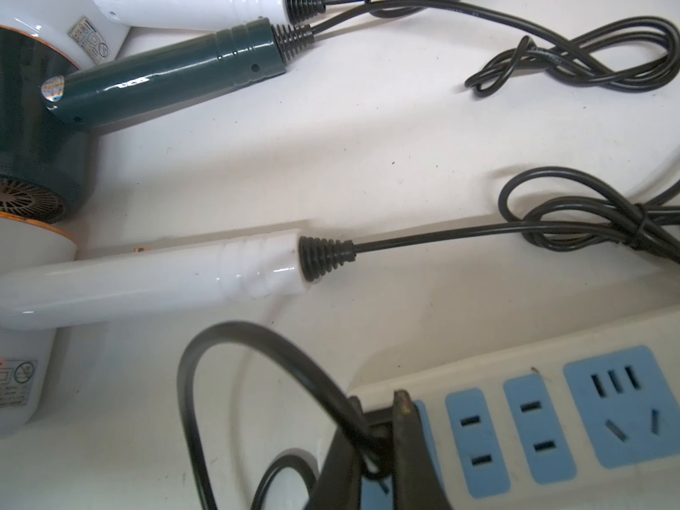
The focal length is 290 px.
For the power strip at pixel <576, 398> versus pixel <388, 49>, the deeper object is pixel <388, 49>.
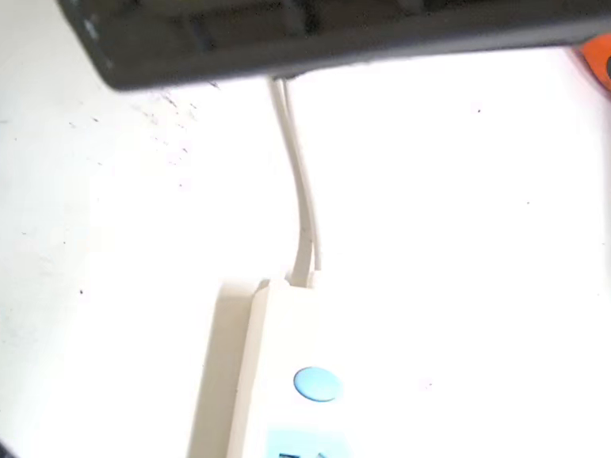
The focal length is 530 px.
For the power strip at pixel <282, 394> versus pixel <585, 189>, the deeper object is pixel <585, 189>.
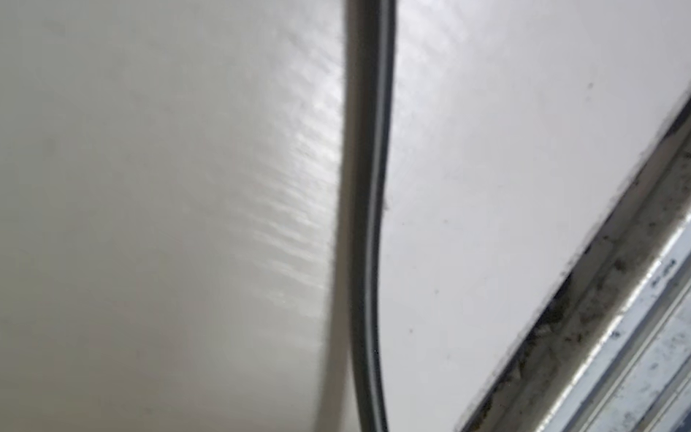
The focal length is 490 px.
For pixel <418, 144> versus pixel <657, 169>, the deeper object is pixel <657, 169>.
